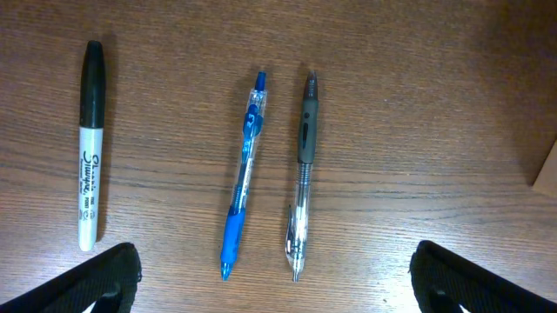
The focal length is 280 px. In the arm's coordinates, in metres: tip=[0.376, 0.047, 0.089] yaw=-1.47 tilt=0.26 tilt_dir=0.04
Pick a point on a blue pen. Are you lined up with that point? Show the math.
Blue pen: at (258, 95)
Where the gripper would land: (275, 179)
Gap right in the image ≈ -0.010 m
Gap up in the image ≈ 0.055 m
Image right, in the arm's axes = (cos(yaw), sin(yaw)) = (cos(-1.47), sin(-1.47)) = (0.101, -0.995)
Image up, in the arm's axes = (-sin(yaw), cos(yaw)) = (0.995, 0.101)
Move = gap right × image right + gap up × image up = -0.010 × (0.101, -0.995) + 0.055 × (0.995, 0.101) = (0.054, 0.016) m
Goal = tip + move = (0.376, 0.047) + (0.054, 0.016) = (0.430, 0.063) m
Distance to move = √(0.054² + 0.016²) = 0.056 m
Lined up (within 0.02 m)? 0.056 ≥ 0.02, so no
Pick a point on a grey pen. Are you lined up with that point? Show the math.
Grey pen: at (298, 214)
Where the gripper would land: (275, 179)
Gap right in the image ≈ 0.016 m
Gap up in the image ≈ -0.023 m
Image right, in the arm's axes = (cos(yaw), sin(yaw)) = (cos(-1.47), sin(-1.47)) = (0.101, -0.995)
Image up, in the arm's axes = (-sin(yaw), cos(yaw)) = (0.995, 0.101)
Move = gap right × image right + gap up × image up = 0.016 × (0.101, -0.995) + (-0.023) × (0.995, 0.101) = (-0.021, -0.018) m
Goal = tip + move = (0.376, 0.047) + (-0.021, -0.018) = (0.355, 0.029) m
Distance to move = √((-0.021)² + (-0.018)²) = 0.028 m
Lined up (within 0.02 m)? 0.028 ≥ 0.02, so no
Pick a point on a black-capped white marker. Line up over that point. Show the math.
Black-capped white marker: at (93, 77)
Where the gripper would land: (275, 179)
Gap right in the image ≈ -0.107 m
Gap up in the image ≈ 0.065 m
Image right, in the arm's axes = (cos(yaw), sin(yaw)) = (cos(-1.47), sin(-1.47)) = (0.101, -0.995)
Image up, in the arm's axes = (-sin(yaw), cos(yaw)) = (0.995, 0.101)
Move = gap right × image right + gap up × image up = -0.107 × (0.101, -0.995) + 0.065 × (0.995, 0.101) = (0.054, 0.113) m
Goal = tip + move = (0.376, 0.047) + (0.054, 0.113) = (0.430, 0.160) m
Distance to move = √(0.054² + 0.113²) = 0.125 m
Already lined up (within 0.02 m)? 0.125 ≥ 0.02, so no
